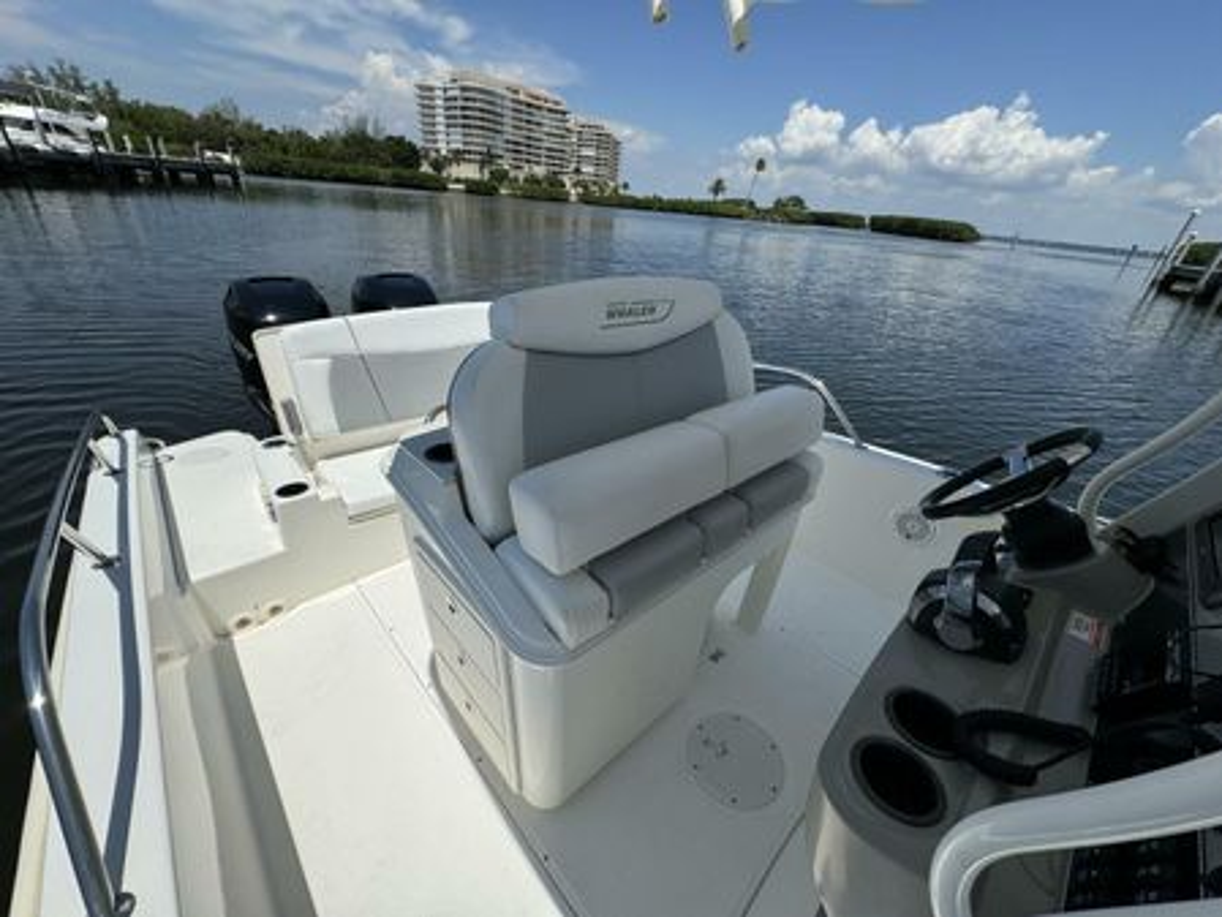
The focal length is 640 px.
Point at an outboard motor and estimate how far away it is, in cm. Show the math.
Pixel: (265, 314)
Edge pixels: (246, 393), (287, 278)
Size in the image = √((287 − 246)² + (393 − 278)²) = 122 px
Real size ≈ 57.8 cm
Distance from the camera = focal length × real size ÷ size in the image = 640 × 57.8 ÷ 122 = 303.2 cm
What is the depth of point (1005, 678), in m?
1.402
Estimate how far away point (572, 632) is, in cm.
138.5
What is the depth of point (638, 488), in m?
1.464
